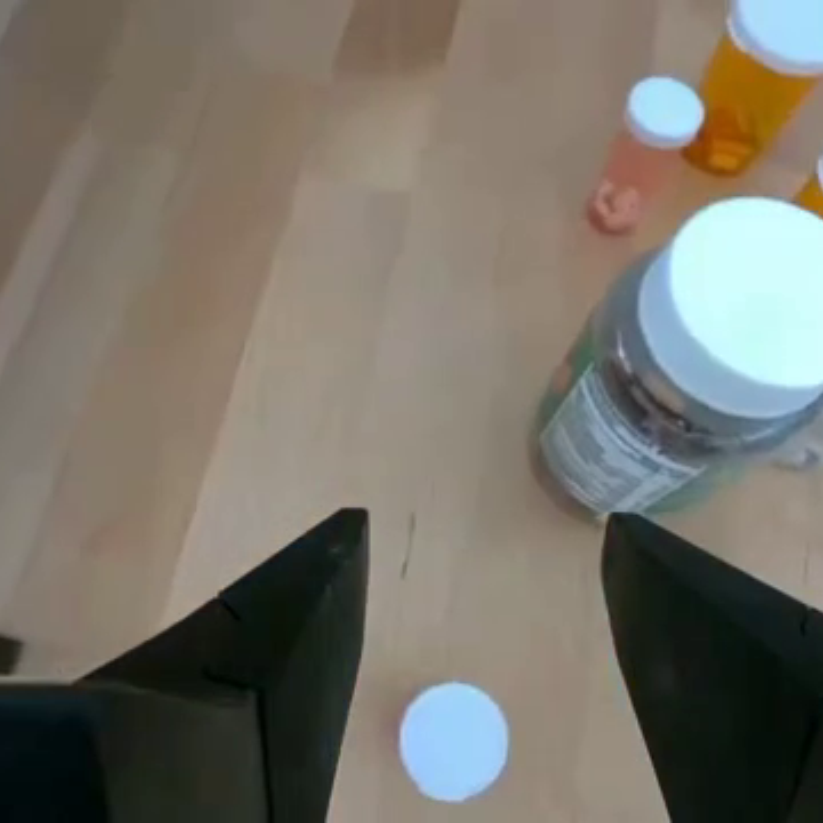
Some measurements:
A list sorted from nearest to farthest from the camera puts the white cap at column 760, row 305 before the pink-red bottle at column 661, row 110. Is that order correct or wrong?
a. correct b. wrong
a.
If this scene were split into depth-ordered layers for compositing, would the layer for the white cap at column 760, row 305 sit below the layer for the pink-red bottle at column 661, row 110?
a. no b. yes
a.
